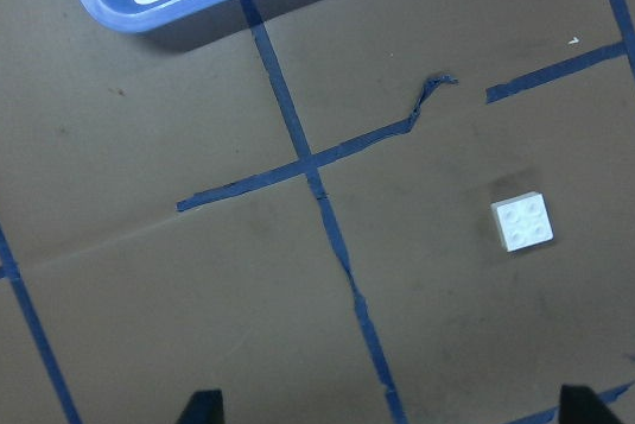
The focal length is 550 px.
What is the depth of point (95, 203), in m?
0.408
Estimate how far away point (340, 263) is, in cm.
40.4
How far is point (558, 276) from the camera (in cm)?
39.8
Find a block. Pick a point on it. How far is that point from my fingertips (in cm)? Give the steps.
Where the fingertips would meet: pixel (388, 400), depth ≈ 16.0 cm
Block: pixel (520, 216), depth ≈ 37.4 cm
Forward = object depth − fingertip depth = 37.4 − 16.0 = 21.4 cm
Right of the fingertips ≈ 10.5 cm
Down from the fingertips ≈ -4.8 cm
Total distance = √(forward² + right² + down²) = √(21.4² + 10.5² + (-4.8)²) = 24.3 cm
